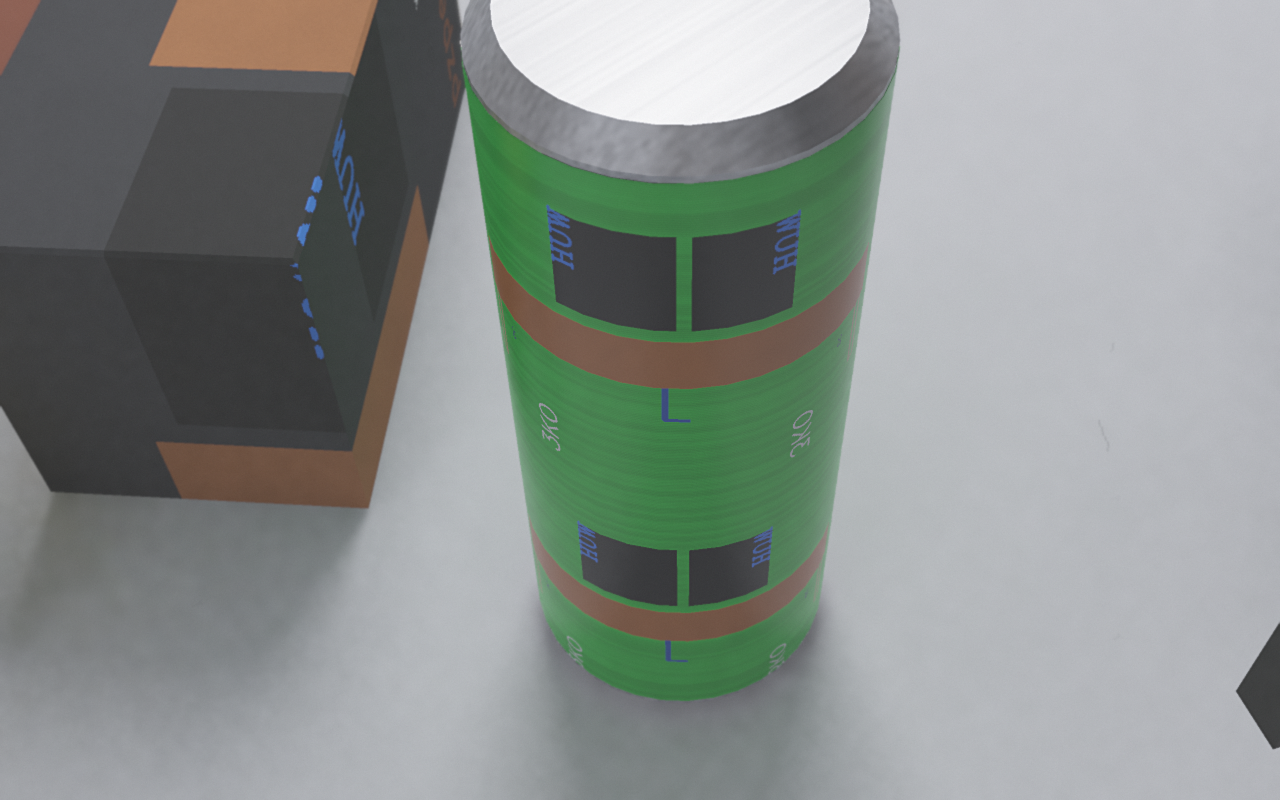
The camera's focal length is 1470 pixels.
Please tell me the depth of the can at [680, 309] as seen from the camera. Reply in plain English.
I'd estimate 17.9 cm.
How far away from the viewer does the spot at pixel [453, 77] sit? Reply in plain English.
The depth is 35.5 cm.
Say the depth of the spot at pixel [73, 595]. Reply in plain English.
I'd estimate 28.2 cm.
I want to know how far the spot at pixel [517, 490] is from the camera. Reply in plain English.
Approximately 29.5 cm.
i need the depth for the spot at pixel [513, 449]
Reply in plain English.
Close to 30.1 cm.
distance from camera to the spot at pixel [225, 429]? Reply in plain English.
Roughly 27.4 cm from the viewpoint.
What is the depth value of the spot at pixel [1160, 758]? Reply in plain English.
Somewhere near 25.7 cm.
